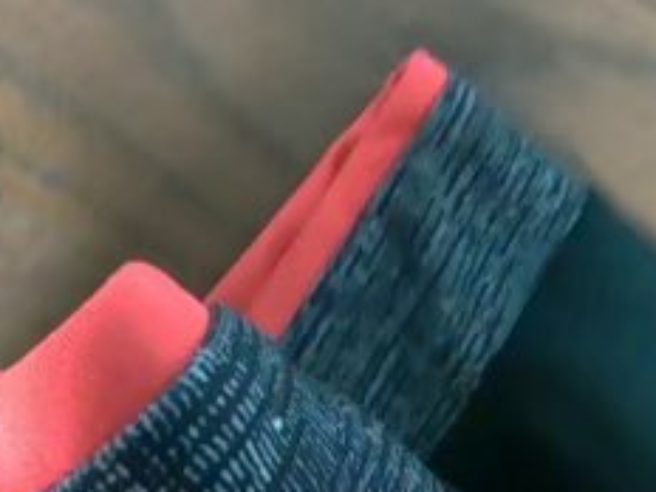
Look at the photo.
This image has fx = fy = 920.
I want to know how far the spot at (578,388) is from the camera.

Approximately 19.7 cm

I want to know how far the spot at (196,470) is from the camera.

Approximately 9.1 cm

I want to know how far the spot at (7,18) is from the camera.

Approximately 18.2 cm

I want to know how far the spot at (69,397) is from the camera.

Approximately 9.6 cm

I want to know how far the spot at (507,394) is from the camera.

Approximately 19.3 cm

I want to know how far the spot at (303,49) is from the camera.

Approximately 19.9 cm

